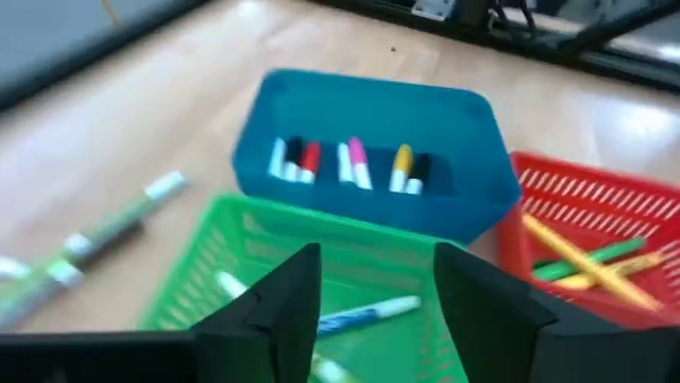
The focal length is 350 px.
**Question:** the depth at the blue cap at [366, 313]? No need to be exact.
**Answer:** Approx. 22 cm

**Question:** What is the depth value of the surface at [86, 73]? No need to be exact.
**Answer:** Approx. 36 cm

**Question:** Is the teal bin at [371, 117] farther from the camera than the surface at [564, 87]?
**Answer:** No

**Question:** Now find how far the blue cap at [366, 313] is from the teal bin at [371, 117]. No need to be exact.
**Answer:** Approx. 17 cm

